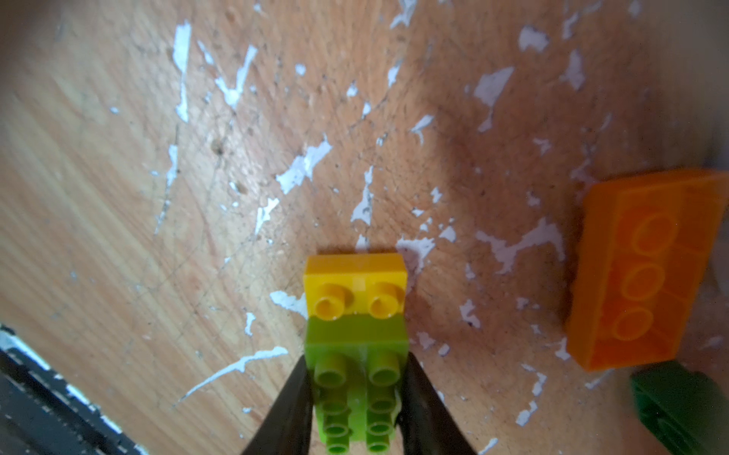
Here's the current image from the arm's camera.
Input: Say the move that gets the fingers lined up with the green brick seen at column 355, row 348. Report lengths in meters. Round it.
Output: Move 0.00 meters left and 0.02 meters up.
